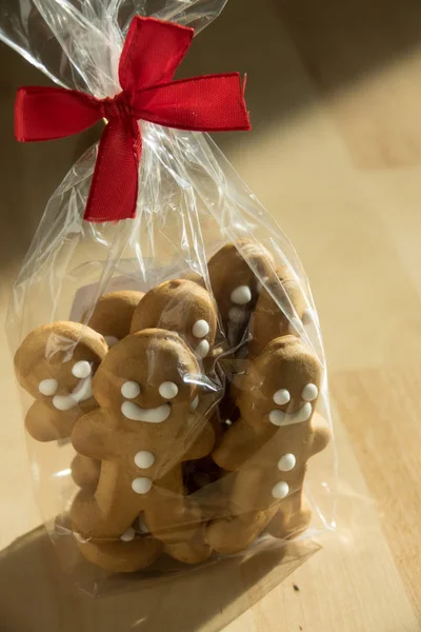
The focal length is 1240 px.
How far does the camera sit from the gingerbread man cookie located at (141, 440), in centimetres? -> About 39.2cm.
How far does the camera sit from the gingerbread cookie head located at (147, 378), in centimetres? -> About 38.4cm.
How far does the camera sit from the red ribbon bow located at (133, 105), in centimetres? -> About 41.0cm.
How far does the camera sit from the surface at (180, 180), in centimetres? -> About 44.4cm.
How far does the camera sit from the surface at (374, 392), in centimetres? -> About 49.3cm.
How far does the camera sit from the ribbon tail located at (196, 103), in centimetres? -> About 41.0cm.
